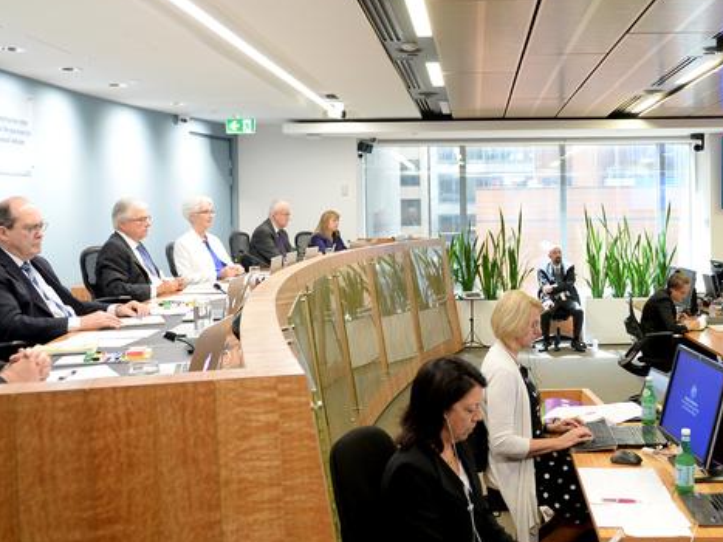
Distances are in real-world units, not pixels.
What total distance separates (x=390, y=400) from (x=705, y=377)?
454cm

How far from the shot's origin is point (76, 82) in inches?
327

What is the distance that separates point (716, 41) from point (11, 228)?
5.41 metres

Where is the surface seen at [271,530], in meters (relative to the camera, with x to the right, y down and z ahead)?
(-0.15, 0.45, 1.49)

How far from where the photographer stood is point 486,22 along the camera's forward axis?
235 inches

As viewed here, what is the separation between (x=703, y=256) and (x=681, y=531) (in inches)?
452

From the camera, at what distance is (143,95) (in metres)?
9.30

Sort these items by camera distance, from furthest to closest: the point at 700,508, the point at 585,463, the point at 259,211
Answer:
the point at 259,211 > the point at 585,463 > the point at 700,508

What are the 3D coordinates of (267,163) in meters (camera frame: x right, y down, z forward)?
(-1.43, -1.63, 13.03)

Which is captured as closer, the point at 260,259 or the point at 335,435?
the point at 335,435

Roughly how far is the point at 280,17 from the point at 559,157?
8.62 meters

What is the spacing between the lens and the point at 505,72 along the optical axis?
8081 mm

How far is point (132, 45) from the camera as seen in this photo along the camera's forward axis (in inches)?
259

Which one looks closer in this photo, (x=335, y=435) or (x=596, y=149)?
(x=335, y=435)

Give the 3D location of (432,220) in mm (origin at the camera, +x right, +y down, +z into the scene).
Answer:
(1178, -832, 14082)

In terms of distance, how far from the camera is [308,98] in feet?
33.2

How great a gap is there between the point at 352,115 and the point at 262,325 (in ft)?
32.5

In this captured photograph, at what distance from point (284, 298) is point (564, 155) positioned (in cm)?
1102

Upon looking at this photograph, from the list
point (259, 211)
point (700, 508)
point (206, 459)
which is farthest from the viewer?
point (259, 211)

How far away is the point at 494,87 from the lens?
359 inches

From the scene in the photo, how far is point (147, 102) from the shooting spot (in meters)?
9.98

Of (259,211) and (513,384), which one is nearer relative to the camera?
(513,384)

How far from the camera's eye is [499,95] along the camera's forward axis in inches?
383
